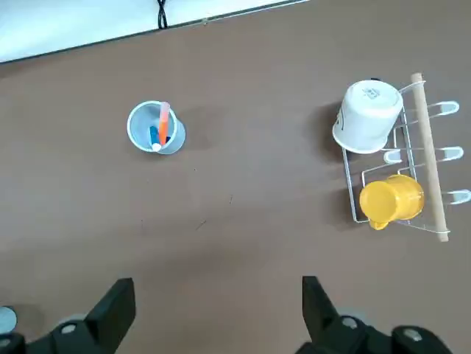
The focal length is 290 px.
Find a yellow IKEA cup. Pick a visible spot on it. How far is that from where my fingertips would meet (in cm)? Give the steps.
Where the fingertips would meet: at (220, 278), depth ≈ 15.6 cm
Yellow IKEA cup: at (394, 198), depth ≈ 42.0 cm
Ahead = object depth - fingertip depth = 42.0 - 15.6 = 26.4 cm
Right of the fingertips ≈ 24.3 cm
Down from the fingertips ≈ -2.4 cm
Straight-line distance = sqrt(ahead^2 + right^2 + down^2) = sqrt(26.4^2 + 24.3^2 + (-2.4)^2) = 36.0 cm
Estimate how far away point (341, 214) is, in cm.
58.5
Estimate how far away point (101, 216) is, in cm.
60.6
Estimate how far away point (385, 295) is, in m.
0.583
